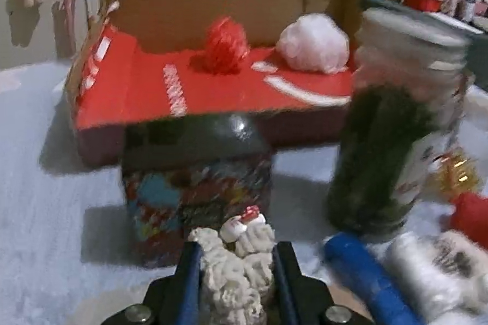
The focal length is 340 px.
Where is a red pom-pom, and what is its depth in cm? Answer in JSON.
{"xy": [225, 44], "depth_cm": 35.0}
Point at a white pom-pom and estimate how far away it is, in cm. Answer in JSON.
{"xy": [315, 42], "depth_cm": 37.6}
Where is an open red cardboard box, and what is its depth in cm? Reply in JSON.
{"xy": [181, 93], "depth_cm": 33.0}
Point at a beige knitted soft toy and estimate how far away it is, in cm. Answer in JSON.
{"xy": [236, 295], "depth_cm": 10.3}
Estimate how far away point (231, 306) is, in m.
0.102
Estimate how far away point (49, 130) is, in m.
0.270
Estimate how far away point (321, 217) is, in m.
0.206
